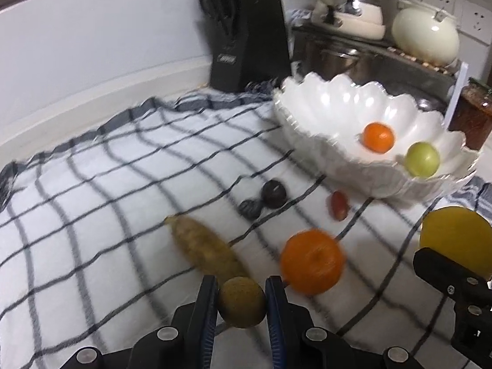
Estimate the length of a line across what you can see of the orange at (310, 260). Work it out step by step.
True size: about 4.8 cm
Edge pixels: (297, 233), (326, 291)
Size in pixels = sqrt((326 - 297)^2 + (291 - 233)^2) = 65 px
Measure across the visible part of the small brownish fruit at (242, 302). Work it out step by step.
True size: about 2.3 cm
Edge pixels: (242, 276), (242, 328)
Size in pixels = 328 - 276 = 52 px
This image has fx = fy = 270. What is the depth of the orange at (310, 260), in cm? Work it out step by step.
Depth = focal length * true size / size in pixels = 270 * 4.8 / 65 = 19.9 cm
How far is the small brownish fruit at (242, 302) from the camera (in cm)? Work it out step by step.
Depth = focal length * true size / size in pixels = 270 * 2.3 / 52 = 11.9 cm
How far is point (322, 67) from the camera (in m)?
0.524
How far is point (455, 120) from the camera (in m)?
0.418
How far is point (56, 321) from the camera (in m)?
0.169
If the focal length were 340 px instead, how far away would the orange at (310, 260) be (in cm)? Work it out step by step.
Depth = focal length * true size / size in pixels = 340 * 4.8 / 65 = 25.1 cm
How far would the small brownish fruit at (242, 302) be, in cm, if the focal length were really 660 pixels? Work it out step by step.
Depth = focal length * true size / size in pixels = 660 * 2.3 / 52 = 29.2 cm
